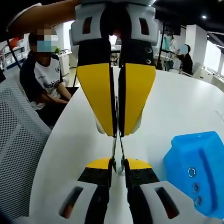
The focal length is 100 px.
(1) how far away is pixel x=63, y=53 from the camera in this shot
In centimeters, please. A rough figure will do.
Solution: Around 306 centimeters.
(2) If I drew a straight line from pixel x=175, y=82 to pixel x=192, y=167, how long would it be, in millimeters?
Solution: Around 460 millimeters.
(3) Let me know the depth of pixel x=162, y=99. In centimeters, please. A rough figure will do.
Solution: Around 29 centimeters.
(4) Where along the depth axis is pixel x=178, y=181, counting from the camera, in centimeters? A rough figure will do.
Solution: Around 8 centimeters.
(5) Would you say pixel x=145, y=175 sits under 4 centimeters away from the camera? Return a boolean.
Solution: False
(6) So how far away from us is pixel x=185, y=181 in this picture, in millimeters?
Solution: Around 67 millimeters.
